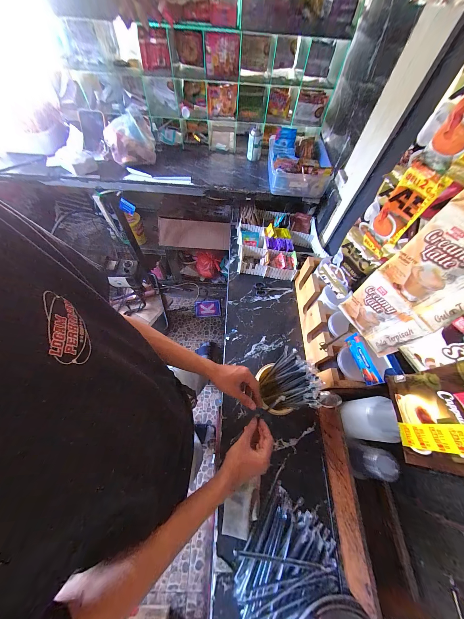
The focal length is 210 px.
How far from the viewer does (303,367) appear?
52.0 cm

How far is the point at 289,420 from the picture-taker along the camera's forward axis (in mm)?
654

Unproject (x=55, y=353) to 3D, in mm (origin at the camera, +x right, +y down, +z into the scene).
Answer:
(-171, 43, 199)

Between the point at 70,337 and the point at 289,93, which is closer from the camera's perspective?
the point at 70,337

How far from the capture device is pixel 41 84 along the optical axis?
915 millimetres

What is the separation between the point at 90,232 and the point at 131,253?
219 mm

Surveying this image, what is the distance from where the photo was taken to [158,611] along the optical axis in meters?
0.84

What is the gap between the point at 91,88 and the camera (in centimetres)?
91.6

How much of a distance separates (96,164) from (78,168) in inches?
2.96

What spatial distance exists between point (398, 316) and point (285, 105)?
101.8 cm

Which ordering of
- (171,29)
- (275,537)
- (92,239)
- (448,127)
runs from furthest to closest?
(92,239) → (171,29) → (275,537) → (448,127)

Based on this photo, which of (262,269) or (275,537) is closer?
(275,537)

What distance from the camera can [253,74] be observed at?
35.86 inches

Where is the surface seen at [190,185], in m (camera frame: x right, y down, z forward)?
(-0.176, -0.534, 0.881)

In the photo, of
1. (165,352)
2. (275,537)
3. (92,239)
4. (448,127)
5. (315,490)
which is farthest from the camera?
(92,239)

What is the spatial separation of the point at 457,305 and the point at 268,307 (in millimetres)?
606

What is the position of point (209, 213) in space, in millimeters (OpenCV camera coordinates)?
(-159, -669, 1424)

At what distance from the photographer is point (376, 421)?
46.1cm

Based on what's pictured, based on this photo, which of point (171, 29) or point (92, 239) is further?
point (92, 239)

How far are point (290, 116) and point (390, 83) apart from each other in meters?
0.49

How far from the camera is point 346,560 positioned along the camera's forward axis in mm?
477

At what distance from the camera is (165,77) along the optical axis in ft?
2.86

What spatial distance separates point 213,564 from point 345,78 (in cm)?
169.0
